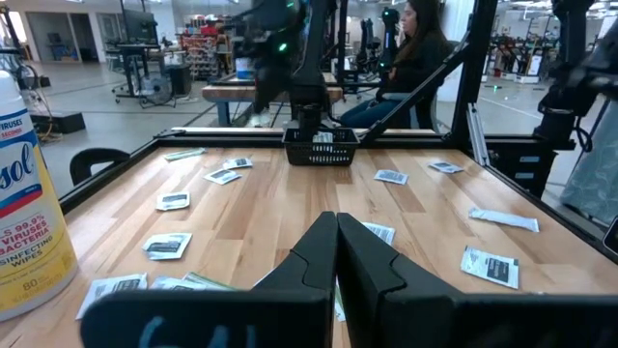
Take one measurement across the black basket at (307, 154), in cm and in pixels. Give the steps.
True size ~ 14.6 cm
Opposite edges: (285, 147), (357, 147)
Apparent size = 357 - 285 = 72 px
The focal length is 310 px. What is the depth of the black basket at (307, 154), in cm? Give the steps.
Distance = focal length * true size / apparent size = 310 * 14.6 / 72 = 62.9 cm
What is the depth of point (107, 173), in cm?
55.6
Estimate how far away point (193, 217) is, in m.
0.457
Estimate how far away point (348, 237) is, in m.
0.085
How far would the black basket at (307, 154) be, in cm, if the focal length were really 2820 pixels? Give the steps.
Distance = focal length * true size / apparent size = 2820 * 14.6 / 72 = 571.8 cm
